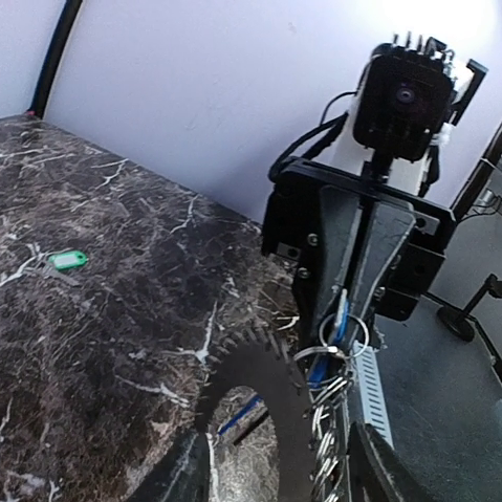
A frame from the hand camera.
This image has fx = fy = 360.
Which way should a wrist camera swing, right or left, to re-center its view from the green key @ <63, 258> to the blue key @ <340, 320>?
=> Right
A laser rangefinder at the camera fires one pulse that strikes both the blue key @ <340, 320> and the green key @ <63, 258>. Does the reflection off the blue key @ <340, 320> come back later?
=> No
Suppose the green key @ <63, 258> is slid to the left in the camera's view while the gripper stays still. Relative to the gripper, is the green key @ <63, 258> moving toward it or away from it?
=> Away from it
